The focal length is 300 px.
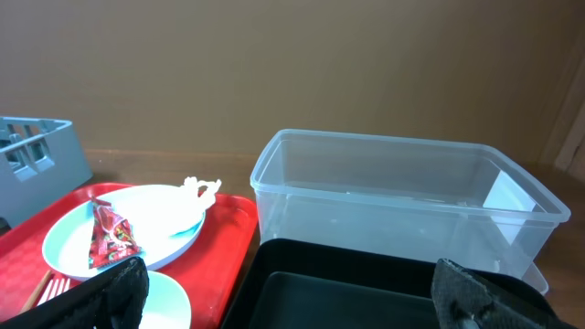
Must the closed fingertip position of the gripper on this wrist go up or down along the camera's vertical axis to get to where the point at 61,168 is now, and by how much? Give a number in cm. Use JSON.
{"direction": "up", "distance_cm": 2.7}

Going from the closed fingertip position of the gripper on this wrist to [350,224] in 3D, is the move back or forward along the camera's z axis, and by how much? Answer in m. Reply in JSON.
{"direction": "forward", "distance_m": 0.208}

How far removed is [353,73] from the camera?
558 millimetres

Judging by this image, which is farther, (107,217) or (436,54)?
(436,54)

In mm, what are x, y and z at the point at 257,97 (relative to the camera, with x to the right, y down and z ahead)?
(-64, -130, 584)

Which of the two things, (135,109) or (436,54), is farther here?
(135,109)

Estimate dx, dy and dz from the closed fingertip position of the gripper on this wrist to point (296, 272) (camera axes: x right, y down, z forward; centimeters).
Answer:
(0.8, 8.7, 23.7)

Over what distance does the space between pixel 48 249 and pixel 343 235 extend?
33.1 cm

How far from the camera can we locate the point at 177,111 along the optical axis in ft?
1.975

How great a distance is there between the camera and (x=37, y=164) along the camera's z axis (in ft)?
1.401

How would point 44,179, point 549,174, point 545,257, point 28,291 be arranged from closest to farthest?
1. point 28,291
2. point 545,257
3. point 44,179
4. point 549,174

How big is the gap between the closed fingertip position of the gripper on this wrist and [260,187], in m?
0.212

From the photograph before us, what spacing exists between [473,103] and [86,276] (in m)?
0.666

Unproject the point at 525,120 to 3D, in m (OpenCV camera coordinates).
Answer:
(0.461, -0.085, 0.575)

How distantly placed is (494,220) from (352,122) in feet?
1.164

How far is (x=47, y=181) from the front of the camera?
1.441ft

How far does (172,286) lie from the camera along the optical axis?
25.9 cm

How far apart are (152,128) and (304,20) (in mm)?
375

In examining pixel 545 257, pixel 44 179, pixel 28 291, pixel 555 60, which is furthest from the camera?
pixel 555 60

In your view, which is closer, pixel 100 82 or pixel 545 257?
pixel 545 257

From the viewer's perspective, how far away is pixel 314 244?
1.028ft

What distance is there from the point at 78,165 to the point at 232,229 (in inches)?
12.11

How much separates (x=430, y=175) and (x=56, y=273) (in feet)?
1.616

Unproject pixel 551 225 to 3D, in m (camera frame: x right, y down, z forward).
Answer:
(0.242, 0.057, 0.271)

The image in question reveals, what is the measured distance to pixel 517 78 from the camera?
0.543 metres

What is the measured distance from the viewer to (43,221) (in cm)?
39.7

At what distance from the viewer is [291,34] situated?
534 millimetres
